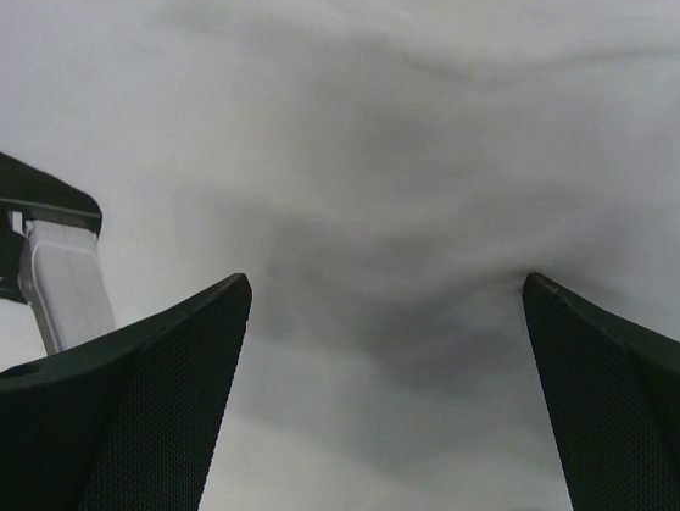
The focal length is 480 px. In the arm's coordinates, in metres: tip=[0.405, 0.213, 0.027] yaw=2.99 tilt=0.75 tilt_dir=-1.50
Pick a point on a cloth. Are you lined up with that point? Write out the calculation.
Cloth: pixel (402, 72)
Where the gripper would land if it went straight down: (393, 275)
Offset right in the image ≈ 0.003 m
Offset up in the image ≈ 0.066 m
Image right, in the arm's axes = (cos(yaw), sin(yaw)) = (cos(2.99), sin(2.99)) = (-0.989, 0.151)
Image up, in the arm's axes = (-sin(yaw), cos(yaw)) = (-0.151, -0.989)
Move = offset right * image right + offset up * image up = 0.003 * (-0.989, 0.151) + 0.066 * (-0.151, -0.989) = (-0.013, -0.065) m
New position = tip + move = (0.405, 0.213) + (-0.013, -0.065) = (0.392, 0.148) m
Length of the move = sqrt((-0.013)^2 + (-0.065)^2) = 0.066 m
Lined up (within 0.02 m)? 0.066 >= 0.02, so no
